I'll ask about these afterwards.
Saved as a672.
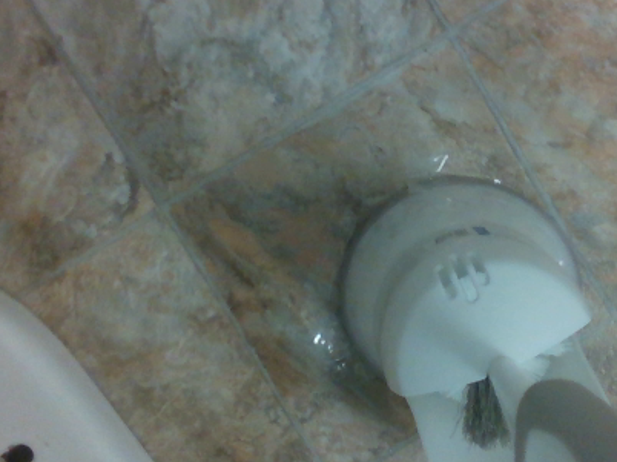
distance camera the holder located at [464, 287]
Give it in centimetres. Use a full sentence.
Measured from the camera, the holder located at [464, 287] is 38.2 centimeters away.
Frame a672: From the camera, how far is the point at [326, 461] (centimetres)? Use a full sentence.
The range from the camera to the point at [326, 461] is 56.3 centimeters.
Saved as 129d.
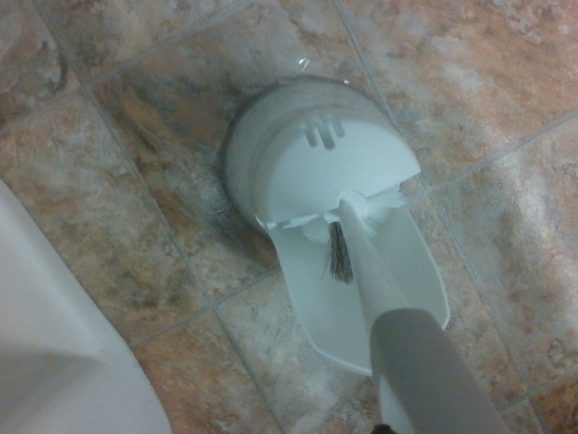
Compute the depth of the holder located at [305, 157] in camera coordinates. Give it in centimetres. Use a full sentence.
The holder located at [305, 157] appears at a camera distance of 32.6 centimeters.
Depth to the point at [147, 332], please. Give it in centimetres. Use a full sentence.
The estimated depth of the point at [147, 332] from the camera is 51.5 centimeters.
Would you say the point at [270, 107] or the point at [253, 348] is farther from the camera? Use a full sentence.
Of the point at [270, 107] and the point at [253, 348], the camera is farther from the point at [253, 348].
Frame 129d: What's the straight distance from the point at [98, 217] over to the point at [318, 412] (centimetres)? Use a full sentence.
The 3D distance between the point at [98, 217] and the point at [318, 412] comes to 24.0 centimeters.
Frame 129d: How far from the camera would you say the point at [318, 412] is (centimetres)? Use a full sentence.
Relative to the camera, the point at [318, 412] sits at a depth of 53.7 centimeters.
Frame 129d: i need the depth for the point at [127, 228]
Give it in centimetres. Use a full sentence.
From the lens, the point at [127, 228] is about 49.9 centimeters away.
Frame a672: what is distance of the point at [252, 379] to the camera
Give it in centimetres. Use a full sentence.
The point at [252, 379] is at a depth of 56.1 centimeters.
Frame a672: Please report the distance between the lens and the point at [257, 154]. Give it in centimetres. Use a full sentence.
The point at [257, 154] lies at roughly 54.6 centimeters from the camera.
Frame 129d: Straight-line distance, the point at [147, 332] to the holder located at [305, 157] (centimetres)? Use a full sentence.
The point at [147, 332] and the holder located at [305, 157] are 25.6 centimeters apart.
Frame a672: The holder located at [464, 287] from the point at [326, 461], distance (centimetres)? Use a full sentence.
From the holder located at [464, 287] to the point at [326, 461] it is 22.1 centimeters.
